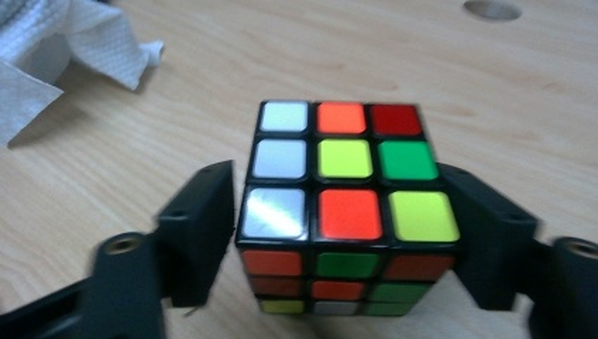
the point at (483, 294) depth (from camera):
6.9 cm.
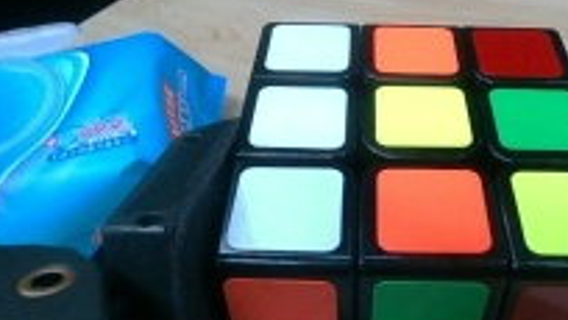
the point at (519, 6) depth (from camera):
39.2 cm.
